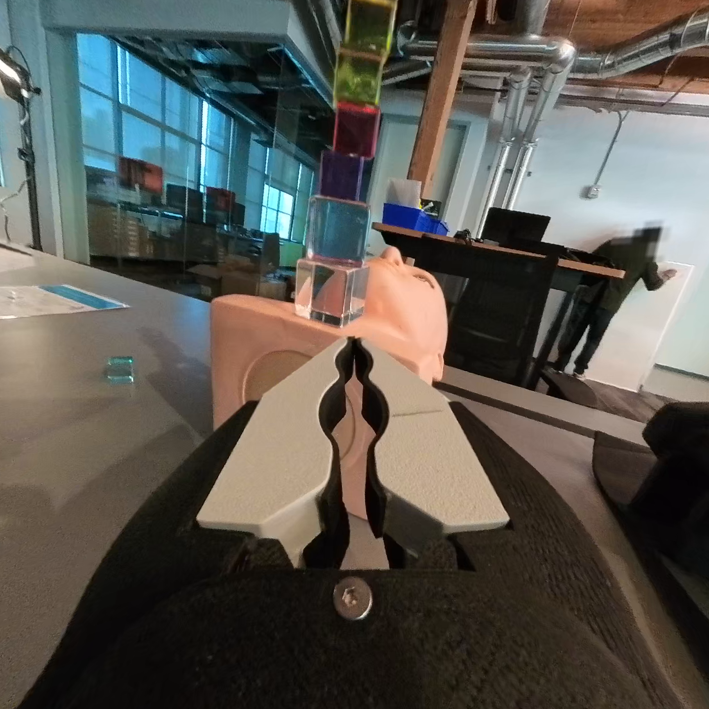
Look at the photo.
How far apart are the green tile near (120,368) and the manikin near (286,346) in real space, point to point? Measure in meters. Return JSON.
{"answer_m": 0.28}
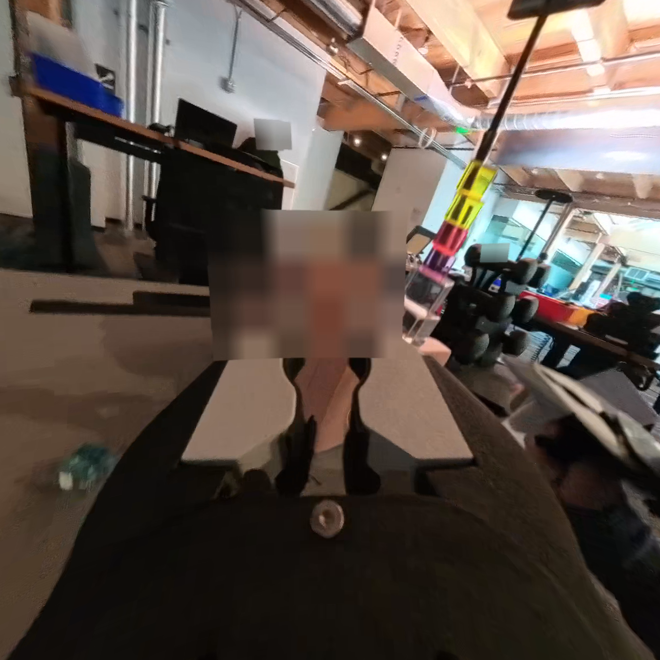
How far apart are the point at (522,633) and the tower near (460,214) in real space, point to point? Measure in meters. Return JSON.
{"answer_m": 0.27}
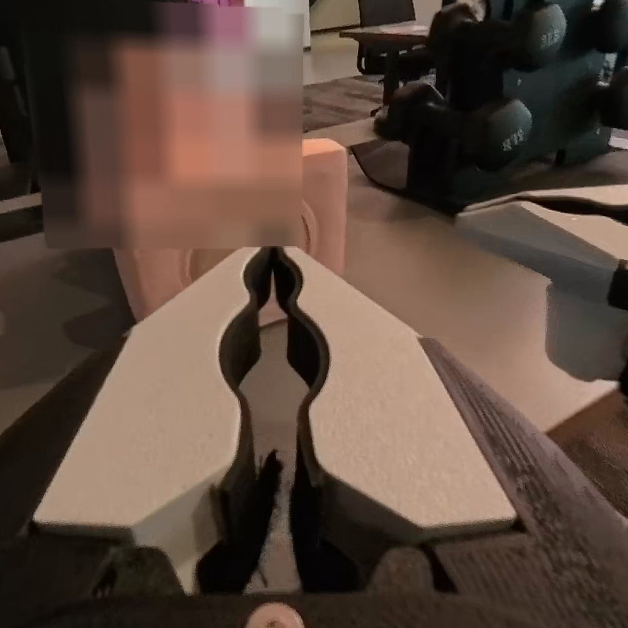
How far apart are the point at (15,312) and the pink block near (326,203) in real space, point to point? Measure in meters. Return JSON.
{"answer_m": 0.32}
